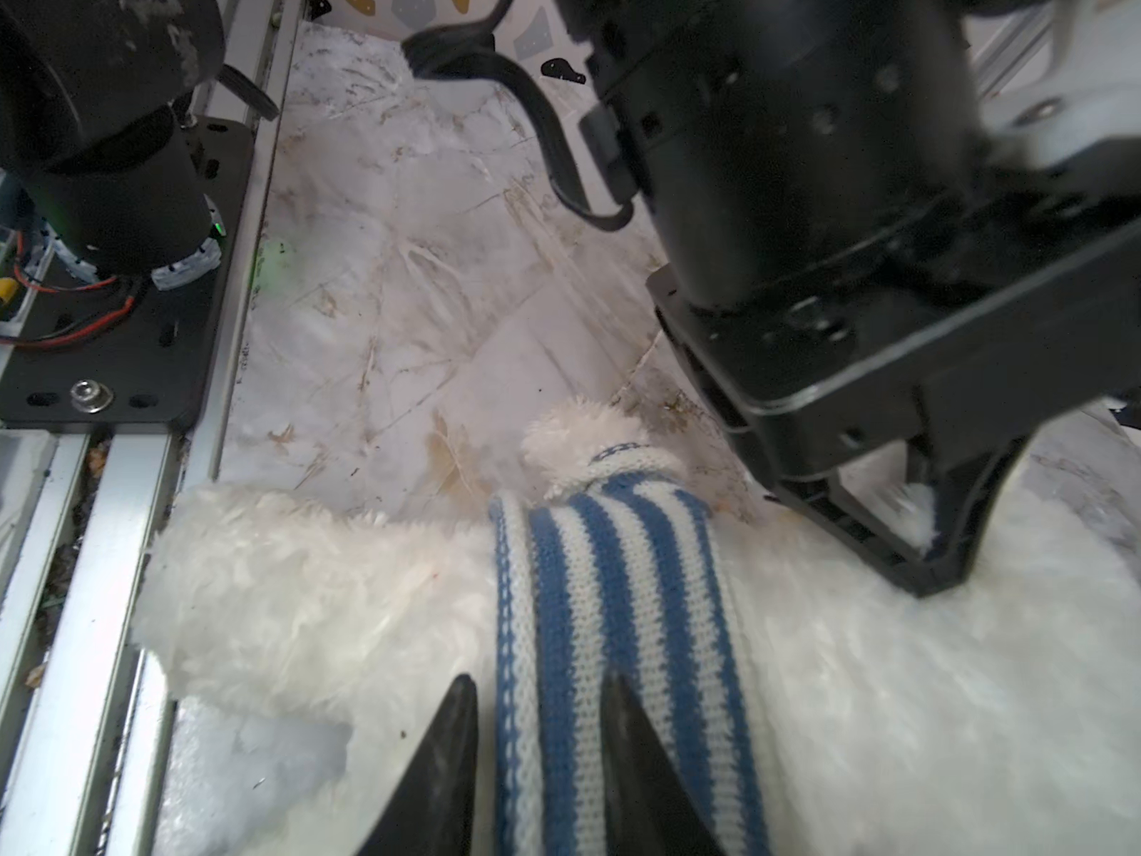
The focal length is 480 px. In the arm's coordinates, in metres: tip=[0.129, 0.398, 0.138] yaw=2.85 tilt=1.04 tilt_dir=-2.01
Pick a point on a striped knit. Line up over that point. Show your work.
Striped knit: at (610, 595)
Spot straight below the gripper: (530, 698)
Gap right in the picture ≈ 0.019 m
Gap up in the picture ≈ 0.020 m
Picture right, in the arm's axes = (cos(yaw), sin(yaw)) = (cos(2.85), sin(2.85)) = (-0.958, 0.287)
Picture up, in the arm's axes = (-sin(yaw), cos(yaw)) = (-0.287, -0.958)
Move = gap right · picture right + gap up · picture up = 0.019 · (-0.958, 0.287) + 0.020 · (-0.287, -0.958) = (-0.024, -0.014) m
Target = tip + move = (0.129, 0.398) + (-0.024, -0.014) = (0.105, 0.384) m
Distance to move = √((-0.024)² + (-0.014)²) = 0.028 m
Lined up before moving (within 0.02 m)? 0.028 ≥ 0.02, so no
